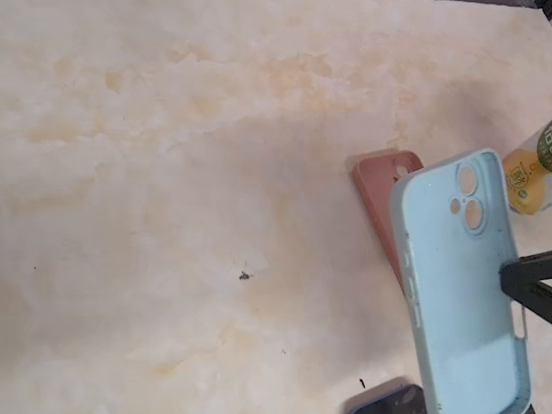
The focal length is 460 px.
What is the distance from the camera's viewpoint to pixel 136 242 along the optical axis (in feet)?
1.06

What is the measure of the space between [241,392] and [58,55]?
279 mm

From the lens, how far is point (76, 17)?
0.40 meters

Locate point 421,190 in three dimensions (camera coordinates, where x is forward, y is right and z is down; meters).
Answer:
(0.237, 0.072, -0.007)

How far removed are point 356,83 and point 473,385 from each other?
0.32 m

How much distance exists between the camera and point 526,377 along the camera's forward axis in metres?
0.27

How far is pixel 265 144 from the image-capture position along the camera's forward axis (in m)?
0.41

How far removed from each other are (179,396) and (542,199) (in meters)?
0.39

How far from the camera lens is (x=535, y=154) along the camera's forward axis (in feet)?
1.49

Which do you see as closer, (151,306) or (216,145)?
(151,306)

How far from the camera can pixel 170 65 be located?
0.41m

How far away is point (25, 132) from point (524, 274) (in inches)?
13.04

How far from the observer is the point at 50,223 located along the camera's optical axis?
1.008 ft

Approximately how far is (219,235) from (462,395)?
193 mm

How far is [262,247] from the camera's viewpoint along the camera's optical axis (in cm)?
35.9

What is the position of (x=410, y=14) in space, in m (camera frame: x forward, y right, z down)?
(0.589, 0.159, -0.210)

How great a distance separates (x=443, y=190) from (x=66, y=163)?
0.826 feet

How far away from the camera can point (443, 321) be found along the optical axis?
0.24 m

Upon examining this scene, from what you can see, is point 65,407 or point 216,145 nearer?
point 65,407

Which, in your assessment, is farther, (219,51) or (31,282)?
(219,51)

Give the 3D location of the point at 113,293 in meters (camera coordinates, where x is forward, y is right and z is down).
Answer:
(0.300, -0.108, 0.054)

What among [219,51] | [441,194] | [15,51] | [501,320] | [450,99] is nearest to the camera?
[441,194]

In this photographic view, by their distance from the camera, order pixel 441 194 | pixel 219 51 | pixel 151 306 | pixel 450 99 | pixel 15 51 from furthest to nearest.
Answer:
1. pixel 450 99
2. pixel 219 51
3. pixel 15 51
4. pixel 151 306
5. pixel 441 194
